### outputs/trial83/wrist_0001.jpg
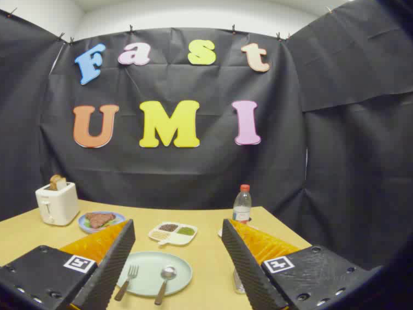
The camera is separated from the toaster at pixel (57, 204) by 42.6 cm.
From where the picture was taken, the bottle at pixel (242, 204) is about 55.7 cm away.
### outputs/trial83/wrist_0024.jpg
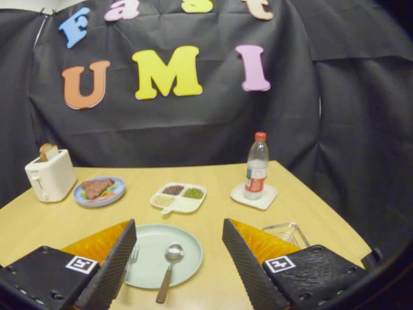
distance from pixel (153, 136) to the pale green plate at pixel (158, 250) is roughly 70.2 cm
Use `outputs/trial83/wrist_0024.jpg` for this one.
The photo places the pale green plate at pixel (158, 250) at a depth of 30.5 cm.
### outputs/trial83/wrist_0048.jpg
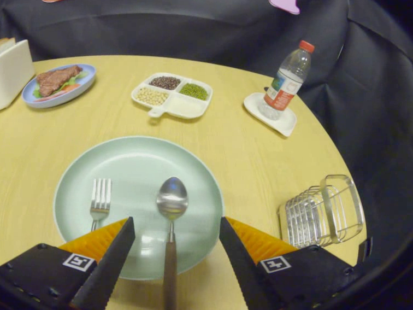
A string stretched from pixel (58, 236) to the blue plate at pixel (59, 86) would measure 34.9 cm.
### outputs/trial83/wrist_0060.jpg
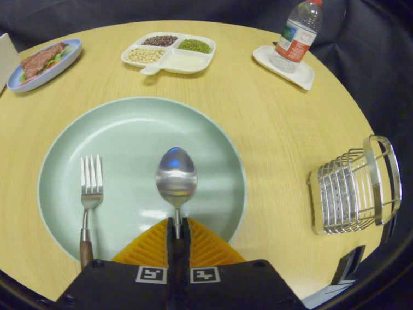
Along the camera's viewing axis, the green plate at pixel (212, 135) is 17.7 cm out.
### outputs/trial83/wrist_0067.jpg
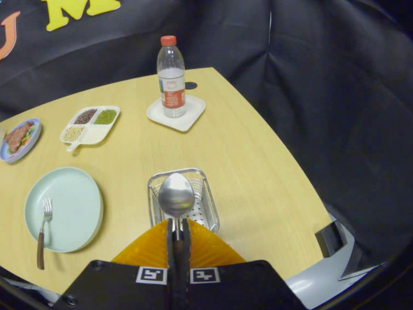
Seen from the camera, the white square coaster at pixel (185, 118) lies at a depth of 42.9 cm.
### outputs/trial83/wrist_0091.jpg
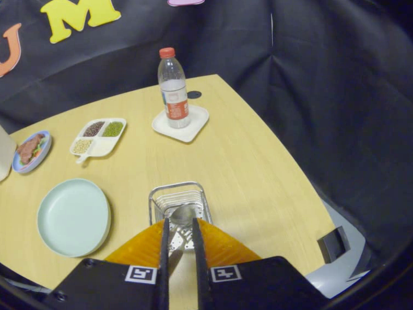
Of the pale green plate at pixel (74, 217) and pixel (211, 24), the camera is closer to the pale green plate at pixel (74, 217).
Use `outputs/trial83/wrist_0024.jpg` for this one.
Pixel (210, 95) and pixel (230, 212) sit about 67.9 cm from each other.
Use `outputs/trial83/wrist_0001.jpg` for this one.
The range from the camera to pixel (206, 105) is 104.1 cm.
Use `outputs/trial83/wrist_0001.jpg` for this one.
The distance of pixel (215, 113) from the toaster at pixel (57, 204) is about 98.7 cm.
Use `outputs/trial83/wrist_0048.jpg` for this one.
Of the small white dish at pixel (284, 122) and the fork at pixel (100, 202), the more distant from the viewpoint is the small white dish.
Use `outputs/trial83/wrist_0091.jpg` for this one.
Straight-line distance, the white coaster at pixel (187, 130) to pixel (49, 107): 78.6 cm.
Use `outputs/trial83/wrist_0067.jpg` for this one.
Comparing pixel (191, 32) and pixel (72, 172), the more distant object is pixel (191, 32).
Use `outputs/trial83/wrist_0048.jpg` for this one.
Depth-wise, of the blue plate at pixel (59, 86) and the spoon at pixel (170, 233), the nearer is the spoon.
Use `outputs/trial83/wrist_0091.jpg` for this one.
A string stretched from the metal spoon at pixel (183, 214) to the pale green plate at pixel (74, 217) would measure 22.9 cm.
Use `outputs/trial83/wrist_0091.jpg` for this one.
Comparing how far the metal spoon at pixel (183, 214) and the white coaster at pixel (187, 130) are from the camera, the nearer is the metal spoon.
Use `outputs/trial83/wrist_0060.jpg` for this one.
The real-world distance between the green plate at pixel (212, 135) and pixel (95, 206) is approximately 14.0 cm.
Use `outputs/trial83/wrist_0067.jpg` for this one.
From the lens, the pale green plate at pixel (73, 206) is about 24.4 cm away.
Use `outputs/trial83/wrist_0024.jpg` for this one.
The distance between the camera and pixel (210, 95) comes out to 87.6 cm.
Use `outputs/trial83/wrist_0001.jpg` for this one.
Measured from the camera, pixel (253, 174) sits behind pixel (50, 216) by 69.5 cm.
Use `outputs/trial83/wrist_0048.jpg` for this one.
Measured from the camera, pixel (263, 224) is 21.3 cm away.
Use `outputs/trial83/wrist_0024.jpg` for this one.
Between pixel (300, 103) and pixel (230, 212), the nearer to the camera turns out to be pixel (230, 212).
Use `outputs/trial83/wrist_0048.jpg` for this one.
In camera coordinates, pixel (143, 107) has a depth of 31.7 cm.
